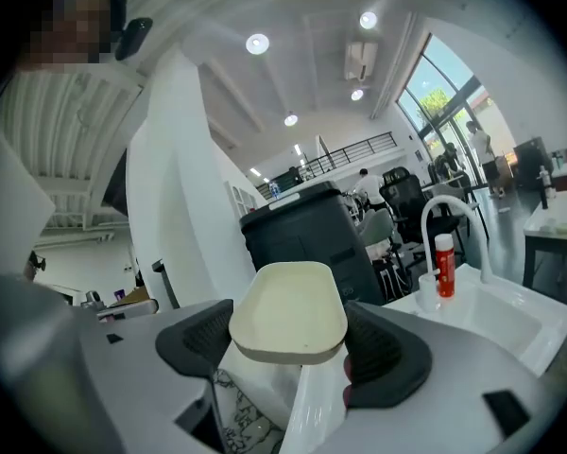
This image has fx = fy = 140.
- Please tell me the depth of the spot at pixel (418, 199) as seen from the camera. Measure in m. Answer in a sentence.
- The camera's distance to the spot at pixel (418, 199) comes out to 1.22 m.
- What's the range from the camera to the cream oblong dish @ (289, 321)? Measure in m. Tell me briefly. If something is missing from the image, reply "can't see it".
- The cream oblong dish @ (289, 321) sits 0.09 m from the camera.
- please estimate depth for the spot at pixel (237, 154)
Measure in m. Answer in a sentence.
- The camera's distance to the spot at pixel (237, 154) comes out to 5.79 m.
